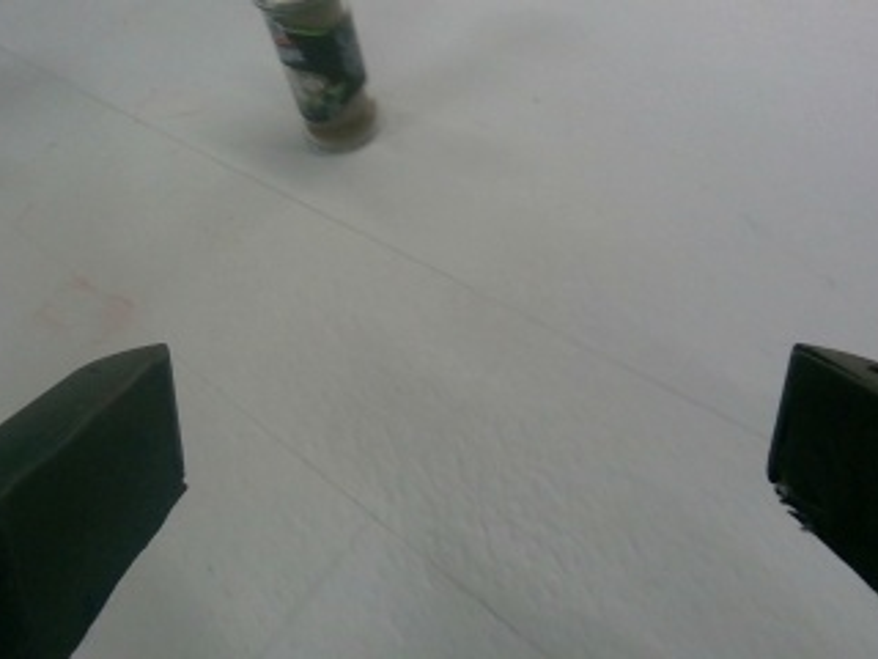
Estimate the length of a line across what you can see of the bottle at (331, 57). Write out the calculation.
Real span ≈ 3.5 cm
Endpoints: (287, 76), (358, 47)
Span in pixels = √((358 - 287)² + (76 - 47)²) = 77 px
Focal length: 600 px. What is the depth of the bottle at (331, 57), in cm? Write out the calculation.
Depth = focal length · real span / span in pixels = 600 · 3.5 / 77 = 27.3 cm
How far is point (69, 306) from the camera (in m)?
0.272
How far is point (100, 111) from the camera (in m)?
0.363
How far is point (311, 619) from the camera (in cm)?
18.0
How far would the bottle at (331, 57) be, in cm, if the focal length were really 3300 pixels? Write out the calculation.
Depth = focal length · real span / span in pixels = 3300 · 3.5 / 77 = 150.0 cm
